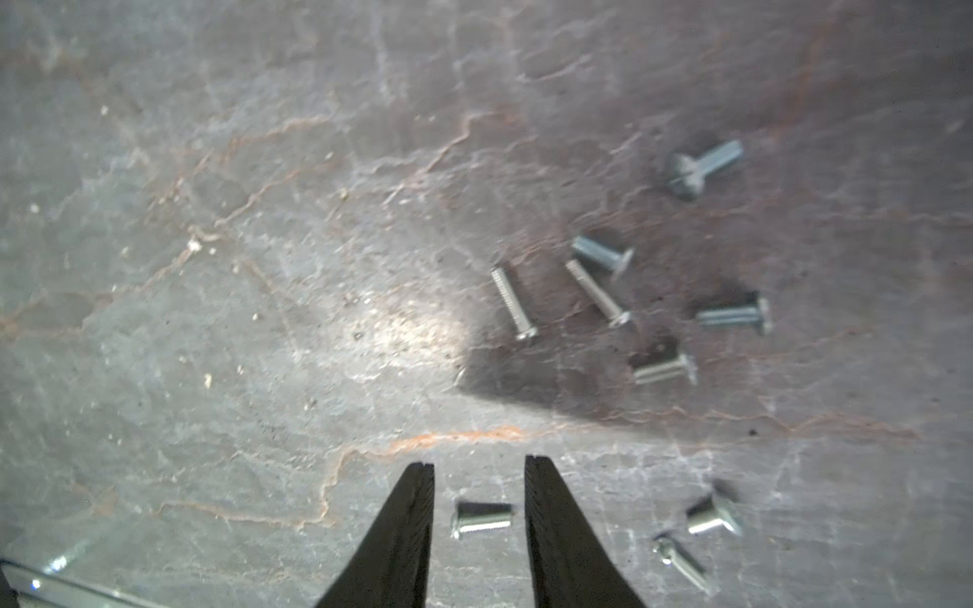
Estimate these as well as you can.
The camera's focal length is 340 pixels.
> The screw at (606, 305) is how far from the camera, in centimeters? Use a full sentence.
The camera sees the screw at (606, 305) at a depth of 10.2 cm.
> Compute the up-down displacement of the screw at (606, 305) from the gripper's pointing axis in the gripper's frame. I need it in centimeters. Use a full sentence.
The gripper's vertical error to the screw at (606, 305), expressed in its own frame, is 3.9 cm up.
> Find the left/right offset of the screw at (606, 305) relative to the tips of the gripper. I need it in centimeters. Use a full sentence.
Lining my fingers up with the screw at (606, 305) takes a sideways move of 3.7 cm to the right.
